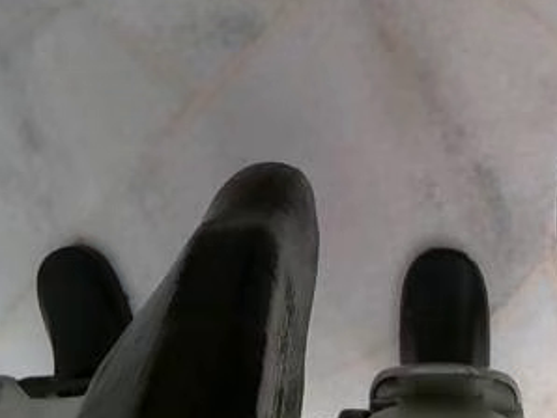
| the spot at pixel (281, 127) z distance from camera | 66.4 cm |
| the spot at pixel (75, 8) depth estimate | 70.1 cm |
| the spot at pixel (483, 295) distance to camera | 61.6 cm |
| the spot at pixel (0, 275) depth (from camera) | 71.4 cm |
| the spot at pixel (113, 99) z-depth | 69.4 cm |
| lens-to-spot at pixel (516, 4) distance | 62.3 cm |
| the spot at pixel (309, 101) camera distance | 65.9 cm |
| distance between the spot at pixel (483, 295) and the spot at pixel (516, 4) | 25.2 cm |
